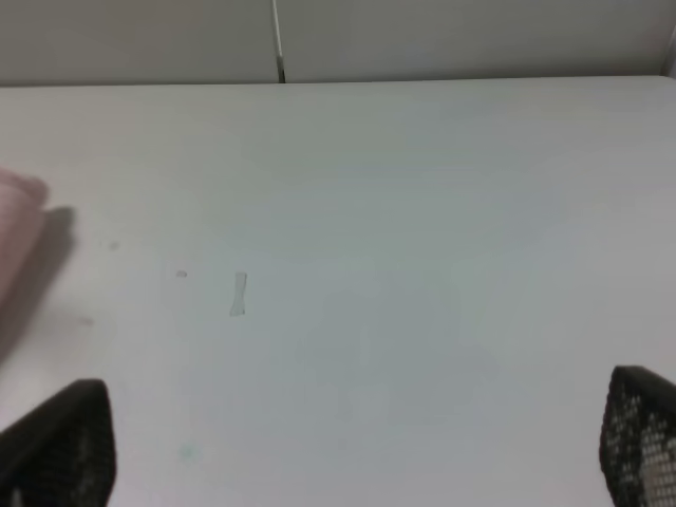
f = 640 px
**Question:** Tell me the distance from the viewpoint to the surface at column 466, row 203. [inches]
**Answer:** 20.5 inches.

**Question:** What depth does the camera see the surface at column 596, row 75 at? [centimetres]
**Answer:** 68.6 centimetres.

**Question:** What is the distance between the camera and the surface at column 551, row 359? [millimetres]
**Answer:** 391 millimetres.

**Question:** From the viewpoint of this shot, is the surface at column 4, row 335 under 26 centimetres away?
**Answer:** Nope.

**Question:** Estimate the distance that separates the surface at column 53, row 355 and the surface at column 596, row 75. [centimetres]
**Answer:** 58.7 centimetres.

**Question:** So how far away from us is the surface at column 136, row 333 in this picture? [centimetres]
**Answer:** 42.3 centimetres.

